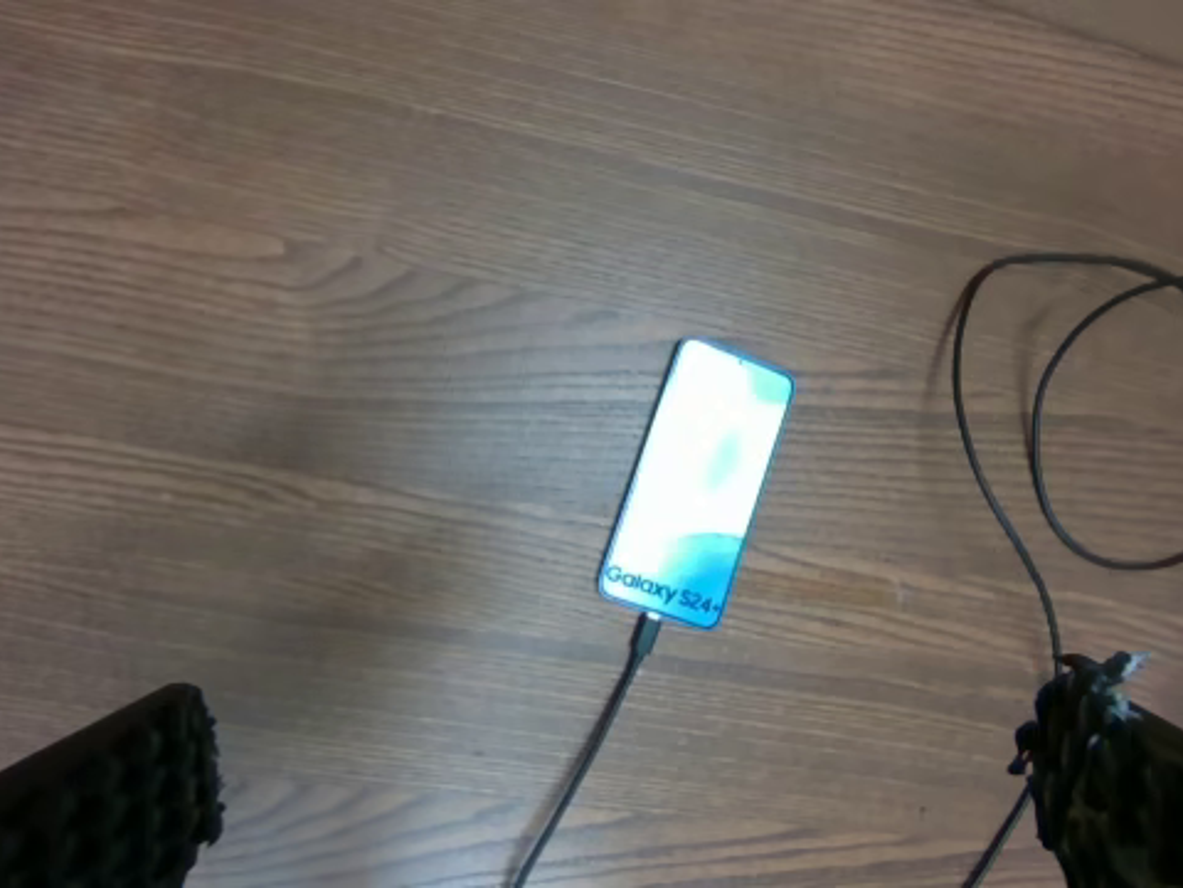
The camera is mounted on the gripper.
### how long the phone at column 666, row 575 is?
around 15.7 cm

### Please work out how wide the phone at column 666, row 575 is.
around 7.3 cm

